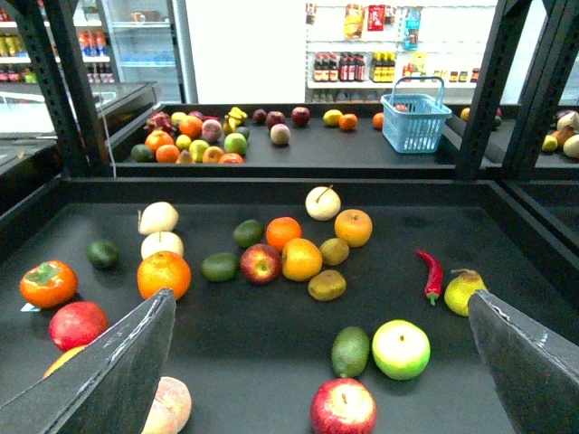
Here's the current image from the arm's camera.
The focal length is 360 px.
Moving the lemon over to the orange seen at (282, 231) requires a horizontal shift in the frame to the left.
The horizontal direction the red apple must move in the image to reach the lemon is right.
